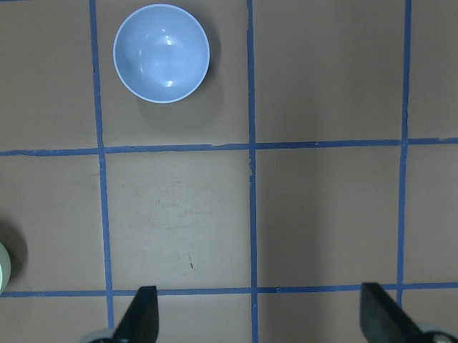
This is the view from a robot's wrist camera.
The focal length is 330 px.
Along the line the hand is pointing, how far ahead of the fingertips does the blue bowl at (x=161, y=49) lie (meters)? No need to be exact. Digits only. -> 0.37
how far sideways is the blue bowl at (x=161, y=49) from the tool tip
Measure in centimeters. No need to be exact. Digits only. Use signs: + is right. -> -12
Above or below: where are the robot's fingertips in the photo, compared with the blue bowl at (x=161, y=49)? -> below
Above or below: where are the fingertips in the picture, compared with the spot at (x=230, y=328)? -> above
